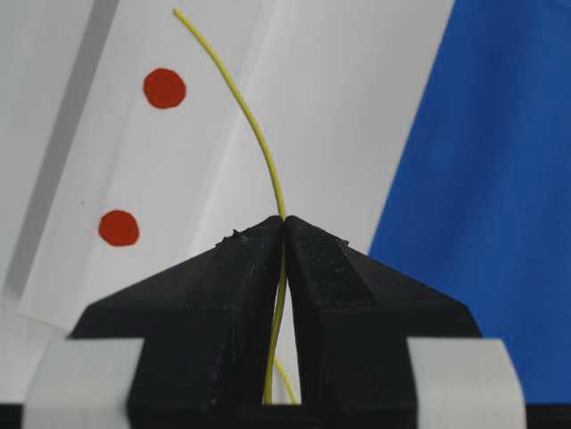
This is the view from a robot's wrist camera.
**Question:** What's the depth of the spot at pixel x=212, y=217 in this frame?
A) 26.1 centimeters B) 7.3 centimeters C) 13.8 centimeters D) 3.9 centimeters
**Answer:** A

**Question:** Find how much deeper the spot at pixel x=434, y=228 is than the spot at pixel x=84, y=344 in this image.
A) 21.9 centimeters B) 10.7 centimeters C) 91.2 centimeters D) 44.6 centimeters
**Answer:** A

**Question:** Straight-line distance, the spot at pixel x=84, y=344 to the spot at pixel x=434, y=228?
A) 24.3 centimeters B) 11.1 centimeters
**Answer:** A

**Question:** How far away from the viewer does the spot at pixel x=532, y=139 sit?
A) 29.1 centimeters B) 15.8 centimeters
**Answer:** A

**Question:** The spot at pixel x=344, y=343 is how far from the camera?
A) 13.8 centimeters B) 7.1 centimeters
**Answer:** B

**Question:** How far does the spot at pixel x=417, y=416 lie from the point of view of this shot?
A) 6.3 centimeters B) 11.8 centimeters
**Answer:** A

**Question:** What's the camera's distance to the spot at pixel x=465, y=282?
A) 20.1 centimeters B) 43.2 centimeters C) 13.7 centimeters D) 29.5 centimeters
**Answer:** D

